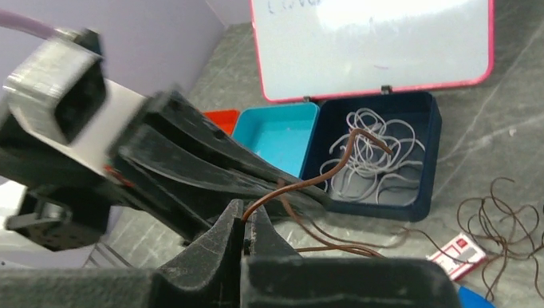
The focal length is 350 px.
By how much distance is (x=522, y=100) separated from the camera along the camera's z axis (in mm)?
486

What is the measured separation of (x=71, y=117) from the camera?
0.178 metres

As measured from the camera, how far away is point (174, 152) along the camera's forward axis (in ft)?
0.666

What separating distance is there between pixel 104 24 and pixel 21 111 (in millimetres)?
738

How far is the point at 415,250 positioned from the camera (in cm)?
46.7

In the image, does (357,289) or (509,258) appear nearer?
(357,289)

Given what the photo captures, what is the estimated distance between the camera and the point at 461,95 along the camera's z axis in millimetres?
539

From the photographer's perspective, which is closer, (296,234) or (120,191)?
(120,191)

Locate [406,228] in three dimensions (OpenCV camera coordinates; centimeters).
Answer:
(18.8, 10.5, 48.7)

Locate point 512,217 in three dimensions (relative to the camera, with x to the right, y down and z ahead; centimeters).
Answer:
(29.4, 7.8, 42.6)

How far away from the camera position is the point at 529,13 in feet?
1.779

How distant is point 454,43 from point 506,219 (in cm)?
24.9

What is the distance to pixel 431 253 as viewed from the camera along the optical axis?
45.5cm

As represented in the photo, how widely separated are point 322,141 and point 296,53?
184mm

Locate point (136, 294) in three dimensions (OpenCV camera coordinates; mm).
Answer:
(-13, 13, 31)

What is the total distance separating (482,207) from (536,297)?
114 mm

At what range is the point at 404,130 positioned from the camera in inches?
21.99

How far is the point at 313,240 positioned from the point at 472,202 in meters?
0.231

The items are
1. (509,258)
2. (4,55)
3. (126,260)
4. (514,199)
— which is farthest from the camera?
(126,260)

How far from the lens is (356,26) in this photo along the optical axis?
581 mm

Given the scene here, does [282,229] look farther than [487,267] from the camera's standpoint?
Yes

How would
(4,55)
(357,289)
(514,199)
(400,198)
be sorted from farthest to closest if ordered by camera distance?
(4,55)
(400,198)
(514,199)
(357,289)
